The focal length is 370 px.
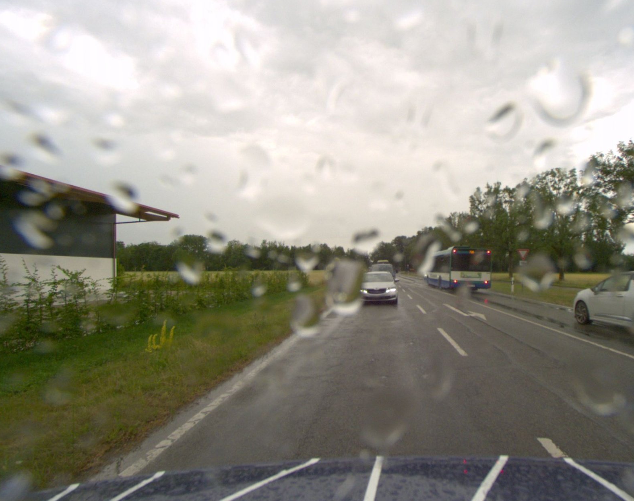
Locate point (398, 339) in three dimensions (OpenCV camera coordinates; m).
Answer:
(1.95, 2.08, 8.18)

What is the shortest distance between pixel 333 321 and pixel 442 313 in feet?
12.9

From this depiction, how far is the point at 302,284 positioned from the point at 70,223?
1847 cm

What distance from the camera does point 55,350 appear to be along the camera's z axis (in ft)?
30.5

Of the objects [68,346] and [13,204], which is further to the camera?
[13,204]

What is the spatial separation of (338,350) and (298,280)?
1050 inches

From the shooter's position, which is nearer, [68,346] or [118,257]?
[68,346]

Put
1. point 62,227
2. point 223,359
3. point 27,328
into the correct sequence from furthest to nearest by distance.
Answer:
point 62,227, point 27,328, point 223,359

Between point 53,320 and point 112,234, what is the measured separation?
29076mm

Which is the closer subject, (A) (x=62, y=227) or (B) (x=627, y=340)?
(B) (x=627, y=340)

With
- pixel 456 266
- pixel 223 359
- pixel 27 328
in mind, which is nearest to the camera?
pixel 223 359

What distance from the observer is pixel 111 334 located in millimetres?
11361

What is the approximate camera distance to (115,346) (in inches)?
405

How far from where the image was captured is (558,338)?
7.29m

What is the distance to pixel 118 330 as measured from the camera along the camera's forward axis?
37.5ft

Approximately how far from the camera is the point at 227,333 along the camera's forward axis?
10952 millimetres

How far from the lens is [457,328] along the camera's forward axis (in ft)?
30.4

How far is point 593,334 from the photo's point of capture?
25.5ft

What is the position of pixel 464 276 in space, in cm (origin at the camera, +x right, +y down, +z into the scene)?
(858, 153, 1981)

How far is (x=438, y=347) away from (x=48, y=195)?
31.6m

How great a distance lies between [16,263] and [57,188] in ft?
23.1

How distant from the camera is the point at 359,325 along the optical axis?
10666 mm

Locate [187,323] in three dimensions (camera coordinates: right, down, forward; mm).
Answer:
(-4404, 2672, 13965)
